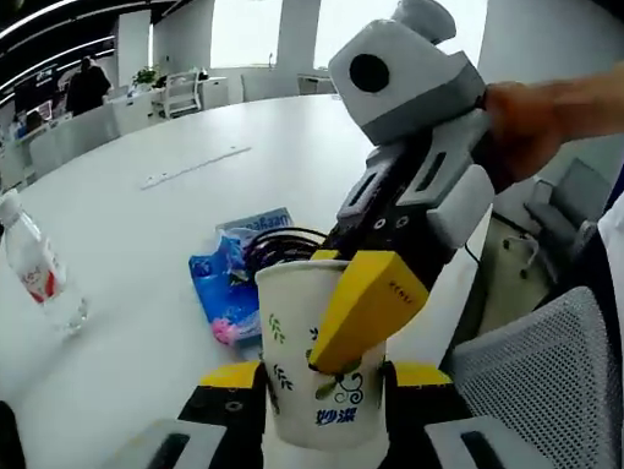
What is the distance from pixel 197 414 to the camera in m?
0.06

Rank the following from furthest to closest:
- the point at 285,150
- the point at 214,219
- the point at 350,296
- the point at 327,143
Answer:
the point at 327,143 → the point at 285,150 → the point at 214,219 → the point at 350,296

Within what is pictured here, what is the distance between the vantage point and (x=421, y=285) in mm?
83

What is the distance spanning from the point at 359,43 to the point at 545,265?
2.46m

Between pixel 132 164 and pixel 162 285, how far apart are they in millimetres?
473

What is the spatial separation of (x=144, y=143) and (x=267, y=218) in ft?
2.12

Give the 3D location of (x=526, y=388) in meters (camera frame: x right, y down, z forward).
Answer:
(0.166, 0.118, 0.121)

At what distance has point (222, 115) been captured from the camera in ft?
3.02

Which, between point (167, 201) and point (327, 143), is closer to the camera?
point (167, 201)

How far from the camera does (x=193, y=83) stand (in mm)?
2653

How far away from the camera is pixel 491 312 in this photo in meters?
1.25

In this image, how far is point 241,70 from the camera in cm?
310.7

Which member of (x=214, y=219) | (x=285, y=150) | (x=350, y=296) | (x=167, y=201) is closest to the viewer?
(x=350, y=296)

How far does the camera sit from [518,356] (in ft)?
0.48

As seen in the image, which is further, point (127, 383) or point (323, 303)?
point (127, 383)

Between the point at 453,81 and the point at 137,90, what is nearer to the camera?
the point at 453,81

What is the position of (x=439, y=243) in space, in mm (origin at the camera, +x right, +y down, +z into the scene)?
(46, 3, 86)

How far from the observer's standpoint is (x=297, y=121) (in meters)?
0.86

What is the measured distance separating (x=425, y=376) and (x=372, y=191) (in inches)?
3.50

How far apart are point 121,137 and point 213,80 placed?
8.547ft

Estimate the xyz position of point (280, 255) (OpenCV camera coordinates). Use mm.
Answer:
(-36, 24, 294)

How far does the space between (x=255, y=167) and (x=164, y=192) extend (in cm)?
19.4

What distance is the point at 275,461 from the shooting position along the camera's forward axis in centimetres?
13.8
